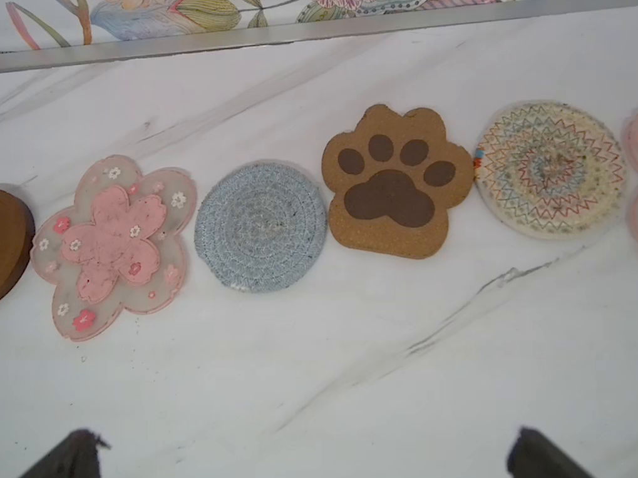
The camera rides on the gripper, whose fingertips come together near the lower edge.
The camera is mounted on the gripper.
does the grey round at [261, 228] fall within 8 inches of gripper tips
nope
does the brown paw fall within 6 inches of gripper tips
nope
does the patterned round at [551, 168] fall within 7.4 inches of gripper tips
nope
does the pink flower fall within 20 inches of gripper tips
yep
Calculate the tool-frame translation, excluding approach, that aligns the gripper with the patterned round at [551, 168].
7.5 inches to the right / 0.9 inches down
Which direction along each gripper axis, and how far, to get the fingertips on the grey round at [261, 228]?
1.1 inches to the left / 2.9 inches down / 9.3 inches forward
